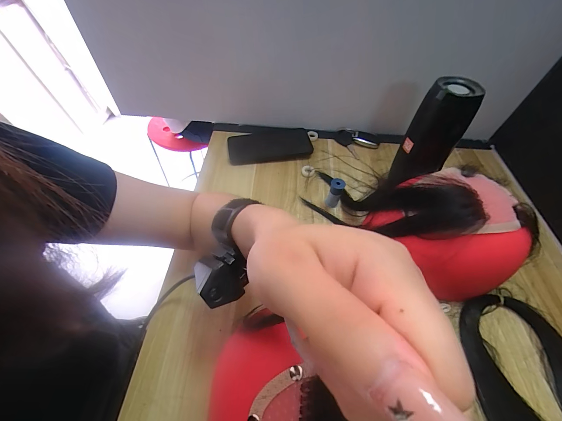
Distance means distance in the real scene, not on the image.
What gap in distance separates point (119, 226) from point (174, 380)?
0.580 feet

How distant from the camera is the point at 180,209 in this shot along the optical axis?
294 millimetres

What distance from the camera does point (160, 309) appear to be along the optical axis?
1.020 feet

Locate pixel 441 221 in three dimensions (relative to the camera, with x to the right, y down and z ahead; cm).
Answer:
(18.0, 1.2, 28.3)

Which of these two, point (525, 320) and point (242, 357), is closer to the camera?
point (242, 357)

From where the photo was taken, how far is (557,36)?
15.00 inches

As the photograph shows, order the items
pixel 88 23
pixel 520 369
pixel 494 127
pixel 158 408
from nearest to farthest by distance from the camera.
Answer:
1. pixel 158 408
2. pixel 520 369
3. pixel 88 23
4. pixel 494 127

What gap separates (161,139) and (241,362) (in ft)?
3.179

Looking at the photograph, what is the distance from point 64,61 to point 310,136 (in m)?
1.900

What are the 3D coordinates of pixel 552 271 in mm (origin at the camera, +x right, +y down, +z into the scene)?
(394, 89, 366)

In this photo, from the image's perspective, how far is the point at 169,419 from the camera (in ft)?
0.834

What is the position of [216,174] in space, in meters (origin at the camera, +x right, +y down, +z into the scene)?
(-0.125, -0.070, 0.491)

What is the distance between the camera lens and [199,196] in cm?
30.4

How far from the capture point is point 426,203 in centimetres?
29.5

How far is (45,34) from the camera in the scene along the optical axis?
1452 millimetres

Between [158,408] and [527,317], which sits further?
[527,317]

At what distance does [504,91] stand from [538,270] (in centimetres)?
31.1

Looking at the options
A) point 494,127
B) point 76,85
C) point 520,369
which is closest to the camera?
point 520,369

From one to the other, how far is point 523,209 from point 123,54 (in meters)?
0.632

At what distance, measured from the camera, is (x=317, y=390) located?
0.170 meters

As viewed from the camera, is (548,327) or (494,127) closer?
(548,327)

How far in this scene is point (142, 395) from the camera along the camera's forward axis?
26.4cm

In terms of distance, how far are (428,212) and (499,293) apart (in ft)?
0.583
